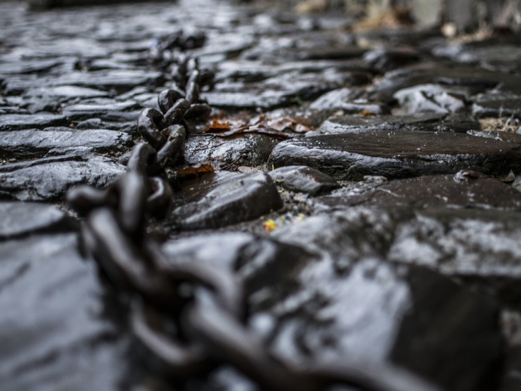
At what distance from the camera does the brown leaf seen at 290,124 appear?
Answer: Roughly 80.4 centimeters
The brown leaf seen at 290,124 and the flat stone seen at 497,257: distance?
Answer: Roughly 39.2 centimeters
Find the depth of the flat stone seen at 497,257.
Answer: Roughly 46.2 centimeters
camera to the dark stone block seen at 400,154 distance pls
Answer: Roughly 64.4 centimeters
How far away does the surface at 409,316 sit from the point where this was shot?
Answer: Roughly 41.1 centimeters
How far does the surface at 486,256 lie from the point of view of this shot?
Answer: Roughly 46.5 centimeters
How far do you reckon the dark stone block seen at 400,154 is from the surface at 486,256?
Answer: Roughly 19.7 centimeters
Give me the depth of the surface at 133,255.
Answer: Roughly 39.2 centimeters
